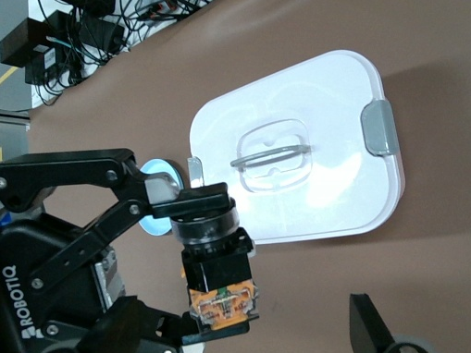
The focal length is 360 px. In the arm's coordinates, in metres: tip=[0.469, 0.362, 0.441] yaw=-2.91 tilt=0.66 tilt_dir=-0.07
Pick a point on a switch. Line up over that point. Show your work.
Switch: at (212, 258)
Going straight down, the gripper lands at: (438, 226)
Offset right in the image ~ -0.027 m
Offset up in the image ~ 0.016 m (as if seen from straight overhead; perspective puts the point's pixel below the landing spot)
Image right, in the arm's axes = (cos(yaw), sin(yaw)) = (cos(-2.91), sin(-2.91)) = (-0.973, -0.230)
Image up, in the arm's axes = (-sin(yaw), cos(yaw)) = (0.230, -0.973)
Move = offset right * image right + offset up * image up = -0.027 * (-0.973, -0.230) + 0.016 * (0.230, -0.973) = (0.030, -0.009) m
Goal = tip + move = (0.469, 0.362) + (0.030, -0.009) = (0.499, 0.353) m
Distance to move = sqrt(0.030**2 + (-0.009)**2) = 0.031 m
Lined up before moving (within 0.02 m)? 0.031 >= 0.02, so no
